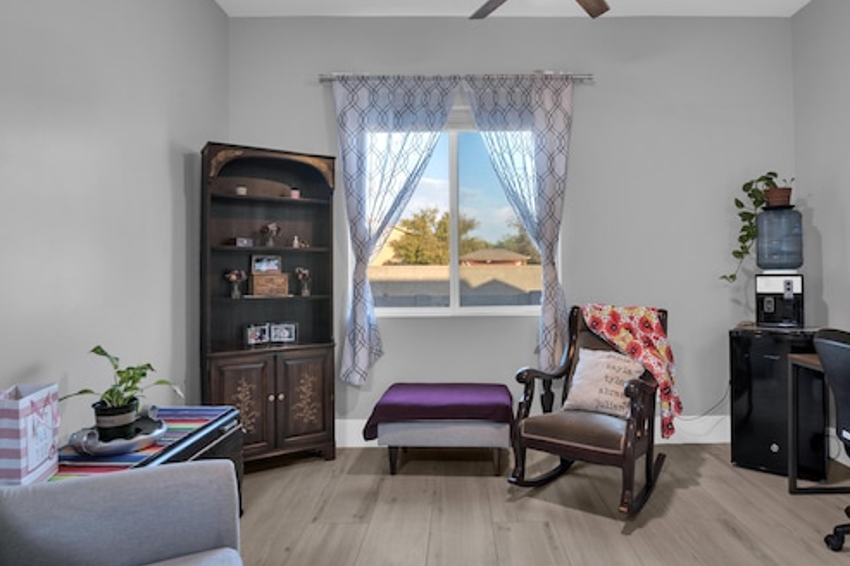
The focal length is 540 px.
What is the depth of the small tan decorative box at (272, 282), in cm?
342.2
